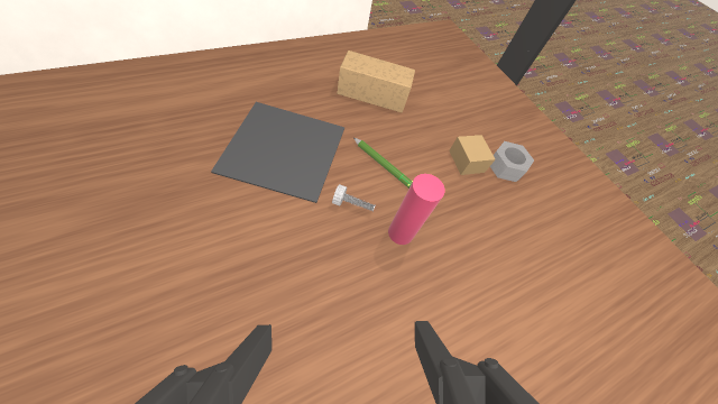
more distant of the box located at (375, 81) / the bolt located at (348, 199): box
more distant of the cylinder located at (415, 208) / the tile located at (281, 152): tile
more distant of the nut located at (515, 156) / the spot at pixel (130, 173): nut located at (515, 156)
